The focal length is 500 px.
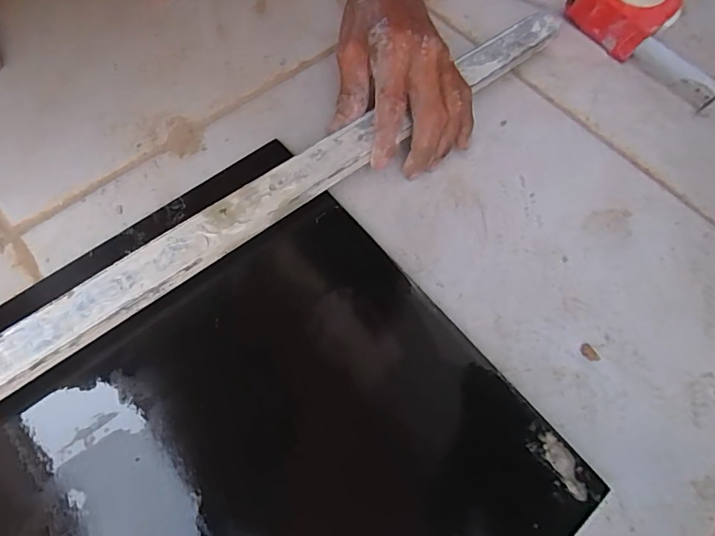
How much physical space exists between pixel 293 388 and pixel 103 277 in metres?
0.41

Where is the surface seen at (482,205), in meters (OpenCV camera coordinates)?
(0.089, -0.048, 0.383)

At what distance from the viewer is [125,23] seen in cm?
39.7

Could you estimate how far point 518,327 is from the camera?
34.8 centimetres

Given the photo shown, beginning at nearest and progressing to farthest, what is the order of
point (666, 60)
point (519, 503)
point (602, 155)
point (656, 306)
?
point (656, 306) < point (602, 155) < point (666, 60) < point (519, 503)

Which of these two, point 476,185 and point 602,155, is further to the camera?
point 602,155

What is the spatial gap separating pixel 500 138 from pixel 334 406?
0.38 m

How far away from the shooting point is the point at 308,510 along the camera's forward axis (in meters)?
0.64

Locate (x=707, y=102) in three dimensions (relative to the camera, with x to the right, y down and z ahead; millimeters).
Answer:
(285, -140, 455)

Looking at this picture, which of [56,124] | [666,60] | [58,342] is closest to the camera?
[58,342]

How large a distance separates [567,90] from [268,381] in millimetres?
464

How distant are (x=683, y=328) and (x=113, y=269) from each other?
0.38 m

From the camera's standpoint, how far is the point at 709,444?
1.123ft

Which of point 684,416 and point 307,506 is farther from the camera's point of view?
point 307,506

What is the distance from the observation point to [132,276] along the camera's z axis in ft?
0.90

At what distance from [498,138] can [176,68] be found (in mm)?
271

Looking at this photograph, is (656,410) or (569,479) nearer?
(569,479)

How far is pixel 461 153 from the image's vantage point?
0.40 metres

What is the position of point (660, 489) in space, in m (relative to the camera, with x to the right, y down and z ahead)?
(0.165, 0.122, 0.320)

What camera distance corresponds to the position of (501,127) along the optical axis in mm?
420

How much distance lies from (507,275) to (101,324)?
266mm

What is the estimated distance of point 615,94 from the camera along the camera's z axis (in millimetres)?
465

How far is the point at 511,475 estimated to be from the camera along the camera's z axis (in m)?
0.60
